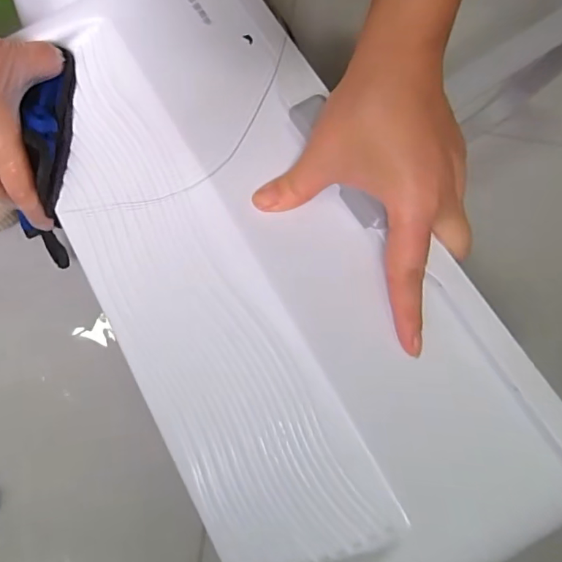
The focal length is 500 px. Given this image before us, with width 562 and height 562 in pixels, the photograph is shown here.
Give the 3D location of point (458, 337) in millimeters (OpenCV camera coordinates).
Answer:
(90, 26, 290)

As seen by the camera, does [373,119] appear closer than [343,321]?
Yes

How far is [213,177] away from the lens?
0.956ft

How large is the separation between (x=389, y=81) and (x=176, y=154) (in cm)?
13.0

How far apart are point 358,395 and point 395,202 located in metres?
0.103

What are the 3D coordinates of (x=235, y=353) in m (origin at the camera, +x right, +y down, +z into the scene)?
(-0.028, 0.039, 0.294)

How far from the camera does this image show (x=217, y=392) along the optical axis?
0.300m

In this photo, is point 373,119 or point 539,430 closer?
point 373,119

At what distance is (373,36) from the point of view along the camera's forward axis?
0.245 m

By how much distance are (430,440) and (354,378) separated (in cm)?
4.6

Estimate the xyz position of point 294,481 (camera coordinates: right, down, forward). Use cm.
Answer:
(0.4, 10.4, 29.2)

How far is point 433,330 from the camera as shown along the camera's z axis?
0.948 feet

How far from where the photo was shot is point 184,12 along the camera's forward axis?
0.309m

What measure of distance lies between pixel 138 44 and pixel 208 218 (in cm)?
13.0

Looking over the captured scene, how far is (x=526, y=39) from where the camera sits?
32.0 cm

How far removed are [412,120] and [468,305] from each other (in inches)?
4.10

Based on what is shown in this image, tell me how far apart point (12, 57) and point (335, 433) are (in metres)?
0.282

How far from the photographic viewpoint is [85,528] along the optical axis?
0.397 m

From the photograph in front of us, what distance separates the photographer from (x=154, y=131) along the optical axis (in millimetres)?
300

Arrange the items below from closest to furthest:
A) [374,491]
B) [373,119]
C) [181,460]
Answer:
[373,119], [374,491], [181,460]

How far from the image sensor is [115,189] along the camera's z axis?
313 millimetres

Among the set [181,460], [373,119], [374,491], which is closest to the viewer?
[373,119]
